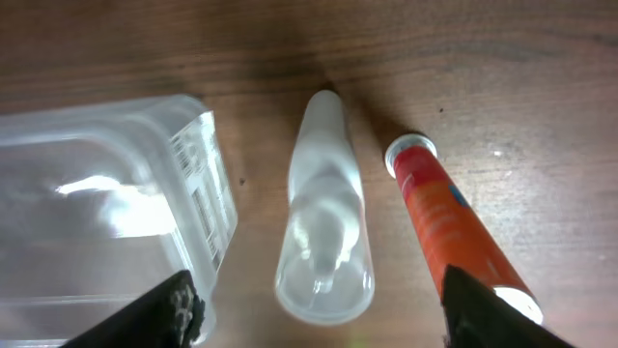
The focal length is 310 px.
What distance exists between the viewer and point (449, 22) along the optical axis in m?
0.182

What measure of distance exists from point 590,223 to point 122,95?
35.6cm

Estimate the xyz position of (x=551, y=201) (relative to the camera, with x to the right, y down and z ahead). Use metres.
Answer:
(0.181, 0.021, 0.228)

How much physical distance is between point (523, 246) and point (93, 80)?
1.131 ft

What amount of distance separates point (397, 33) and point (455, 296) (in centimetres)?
15.7

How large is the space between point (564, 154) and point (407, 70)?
125 mm

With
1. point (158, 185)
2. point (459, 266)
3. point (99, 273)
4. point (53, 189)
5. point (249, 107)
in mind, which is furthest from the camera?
point (99, 273)

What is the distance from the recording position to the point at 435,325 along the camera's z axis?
29.5cm

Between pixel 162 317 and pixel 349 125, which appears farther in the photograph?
pixel 349 125

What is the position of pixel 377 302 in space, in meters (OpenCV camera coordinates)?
(0.065, 0.119, 0.287)

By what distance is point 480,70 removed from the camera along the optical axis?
0.632 feet

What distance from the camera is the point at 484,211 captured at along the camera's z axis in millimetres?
237

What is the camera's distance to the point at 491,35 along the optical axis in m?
0.184

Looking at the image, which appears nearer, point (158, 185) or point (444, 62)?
point (158, 185)

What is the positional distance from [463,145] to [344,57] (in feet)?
0.333

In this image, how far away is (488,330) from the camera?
0.223 ft

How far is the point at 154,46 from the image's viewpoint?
0.201 metres

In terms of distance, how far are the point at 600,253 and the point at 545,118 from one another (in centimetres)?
13.2

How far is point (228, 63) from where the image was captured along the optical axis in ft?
0.665

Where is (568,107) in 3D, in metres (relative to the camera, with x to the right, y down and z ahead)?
(0.168, -0.042, 0.198)

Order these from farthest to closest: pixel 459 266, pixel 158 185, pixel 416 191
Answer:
pixel 416 191 > pixel 158 185 > pixel 459 266

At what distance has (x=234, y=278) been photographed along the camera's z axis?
0.288m

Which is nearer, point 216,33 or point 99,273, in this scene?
point 216,33
